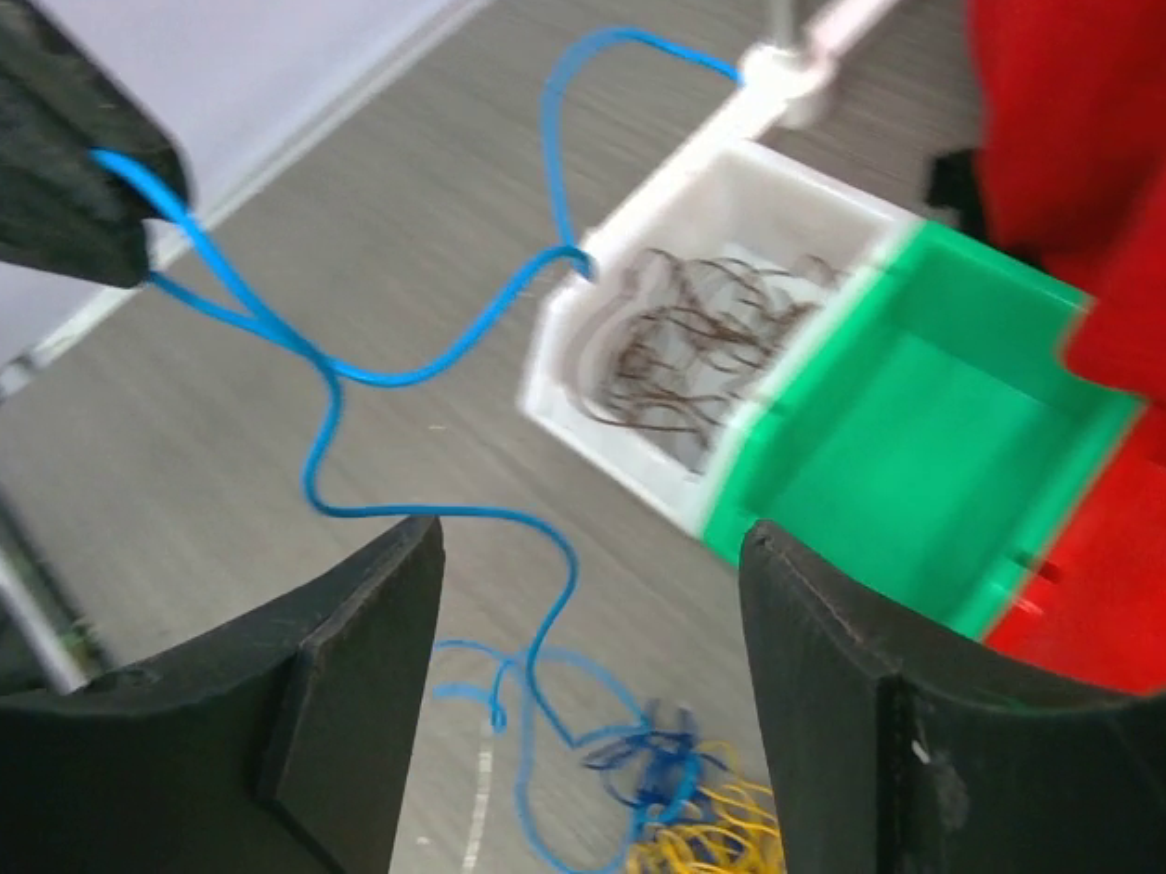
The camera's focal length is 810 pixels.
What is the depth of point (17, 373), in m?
0.579
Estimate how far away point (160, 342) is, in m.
0.546
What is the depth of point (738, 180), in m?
0.440
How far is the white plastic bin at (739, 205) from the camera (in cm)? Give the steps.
Actual span ≈ 18.4 cm
Opposite edges: (591, 459), (801, 165)
Span in pixels = √((801 - 591)² + (459 - 165)²) = 361 px
Distance = focal length × actual span / span in pixels = 810 × 18.4 / 361 = 41.3 cm
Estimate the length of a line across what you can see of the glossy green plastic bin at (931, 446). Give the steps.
Actual span ≈ 11.8 cm
Opposite edges: (808, 362), (1056, 528)
Span in pixels = √((1056 - 808)² + (528 - 362)²) = 298 px
